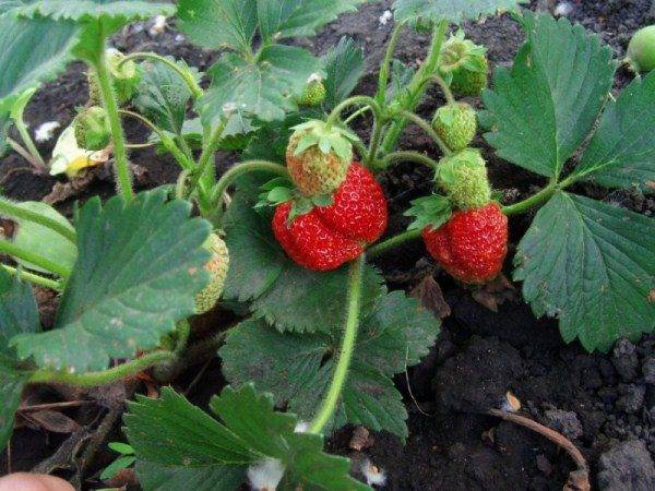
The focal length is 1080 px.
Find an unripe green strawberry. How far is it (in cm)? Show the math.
Pixel: (215, 274)
Endpoints: (204, 312), (219, 237)
Size in pixels = √((219 − 204)² + (312 − 237)²) = 76 px
Actual size ≈ 2.6 cm
Distance from the camera = focal length × actual size / size in pixels = 1080 × 2.6 / 76 = 36.9 cm
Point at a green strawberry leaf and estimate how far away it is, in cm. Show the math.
Pixel: (316, 363)
Endpoints: (224, 370), (427, 350)
Size in pixels = √((427 − 224)² + (370 − 350)²) = 204 px
Actual size ≈ 7.5 cm
Distance from the camera = focal length × actual size / size in pixels = 1080 × 7.5 / 204 = 39.7 cm
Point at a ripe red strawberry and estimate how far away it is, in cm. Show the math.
Pixel: (334, 224)
Endpoints: (287, 253), (383, 194)
Size in pixels = √((383 − 287)² + (253 − 194)²) = 113 px
Actual size ≈ 4.0 cm
Distance from the camera = focal length × actual size / size in pixels = 1080 × 4.0 / 113 = 38.2 cm
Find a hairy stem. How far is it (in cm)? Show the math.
Pixel: (344, 348)
Endpoints: (320, 431), (364, 254)
Size in pixels = √((364 − 320)² + (431 − 254)²) = 182 px
Actual size ≈ 6.3 cm
Distance from the camera = focal length × actual size / size in pixels = 1080 × 6.3 / 182 = 37.4 cm
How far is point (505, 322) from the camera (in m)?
0.43
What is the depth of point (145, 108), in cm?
43.3
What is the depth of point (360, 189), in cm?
38.4
